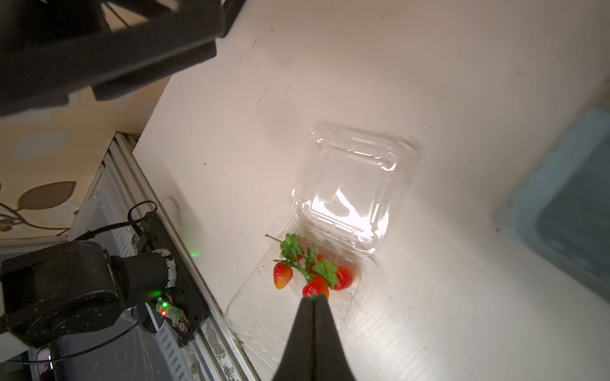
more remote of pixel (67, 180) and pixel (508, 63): pixel (67, 180)
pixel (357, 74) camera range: 9.1 inches
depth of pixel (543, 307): 6.1 inches
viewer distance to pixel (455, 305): 7.0 inches
